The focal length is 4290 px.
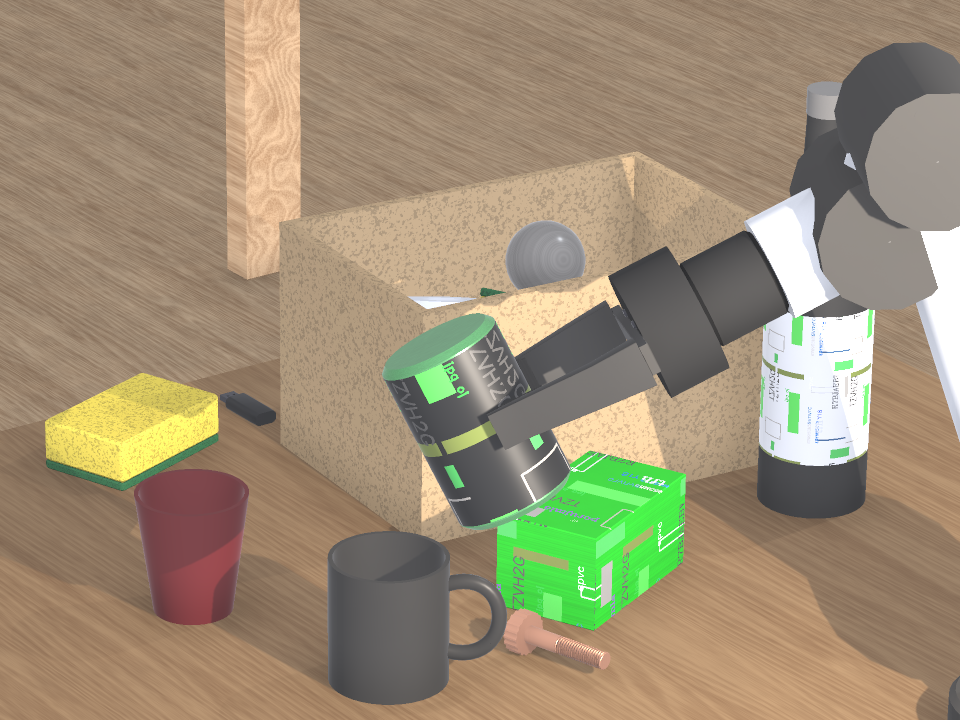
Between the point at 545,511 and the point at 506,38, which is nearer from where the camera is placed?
the point at 545,511

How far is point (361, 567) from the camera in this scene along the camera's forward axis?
274.1cm

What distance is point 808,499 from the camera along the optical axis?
116.65 inches

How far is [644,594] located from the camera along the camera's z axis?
285.3cm

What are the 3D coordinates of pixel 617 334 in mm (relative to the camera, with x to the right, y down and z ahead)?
(83, -15, 2582)

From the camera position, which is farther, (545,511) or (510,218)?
(510,218)

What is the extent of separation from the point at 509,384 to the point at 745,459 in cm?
56.8

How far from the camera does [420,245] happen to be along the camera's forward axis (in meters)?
3.072

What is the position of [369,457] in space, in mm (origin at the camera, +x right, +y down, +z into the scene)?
(-76, 67, 2960)

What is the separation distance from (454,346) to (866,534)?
1.803 ft

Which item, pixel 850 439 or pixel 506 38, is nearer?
pixel 850 439

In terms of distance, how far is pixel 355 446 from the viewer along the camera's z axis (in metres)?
2.975

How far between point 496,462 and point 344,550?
25.1 cm

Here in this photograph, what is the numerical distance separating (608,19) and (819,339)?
3292 mm

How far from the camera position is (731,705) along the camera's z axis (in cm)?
270.6

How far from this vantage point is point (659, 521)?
2853 mm

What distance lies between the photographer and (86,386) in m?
4.904
